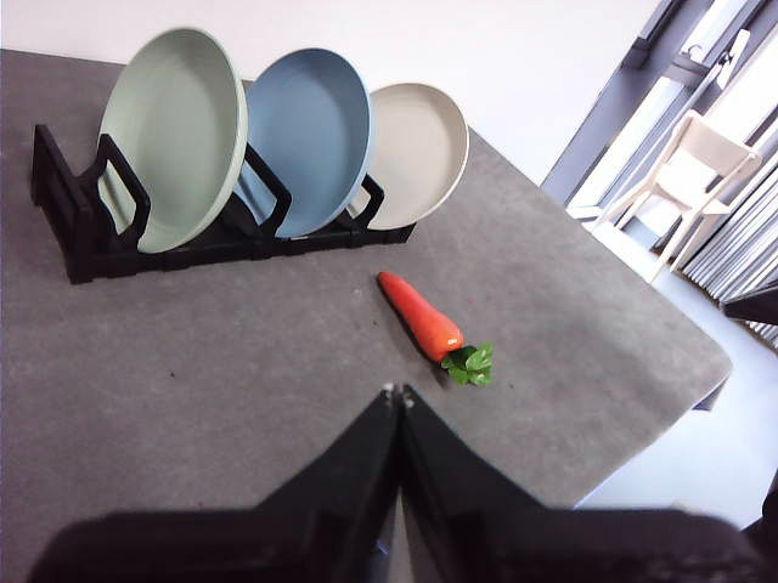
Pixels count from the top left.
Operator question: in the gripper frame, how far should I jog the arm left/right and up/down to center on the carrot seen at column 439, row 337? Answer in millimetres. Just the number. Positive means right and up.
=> 42, -168
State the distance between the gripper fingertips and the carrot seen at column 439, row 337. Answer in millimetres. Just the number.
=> 433
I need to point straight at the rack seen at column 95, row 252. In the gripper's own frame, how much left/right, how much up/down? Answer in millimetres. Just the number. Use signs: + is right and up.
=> -253, -59
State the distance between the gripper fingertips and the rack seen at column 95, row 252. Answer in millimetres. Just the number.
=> 422
